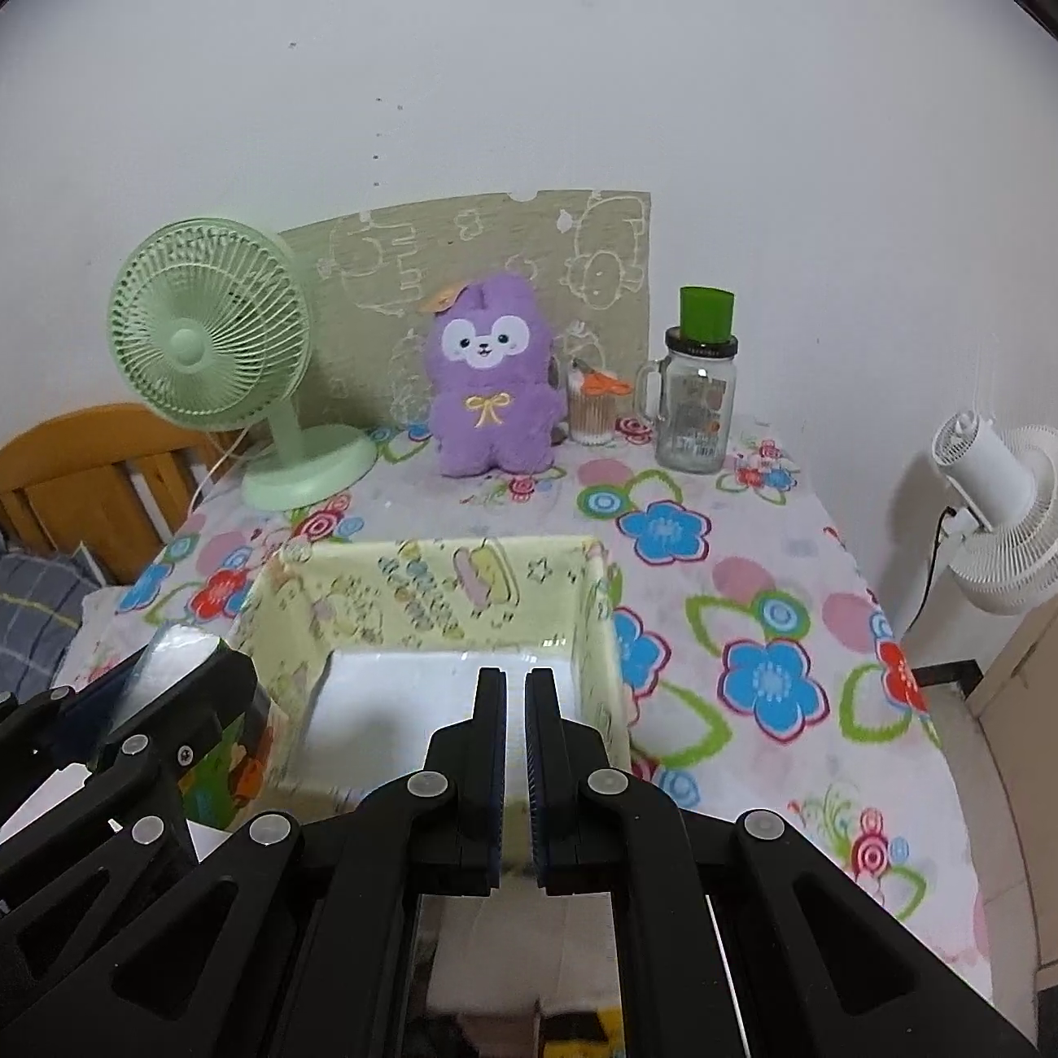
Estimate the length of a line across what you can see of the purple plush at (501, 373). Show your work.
Physical span ≈ 12.2 cm
Opposite edges: (430, 378), (548, 371)
Span in the image = √((548 − 430)² + (378 − 371)²) = 118 px
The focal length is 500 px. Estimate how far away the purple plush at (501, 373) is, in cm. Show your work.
Distance = focal length × physical span / span in the image = 500 × 12.2 / 118 = 51.7 cm
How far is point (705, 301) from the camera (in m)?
0.383
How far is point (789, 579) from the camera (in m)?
0.365
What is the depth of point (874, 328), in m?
0.476
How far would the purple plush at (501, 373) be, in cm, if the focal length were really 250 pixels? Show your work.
Distance = focal length × physical span / span in the image = 250 × 12.2 / 118 = 25.8 cm
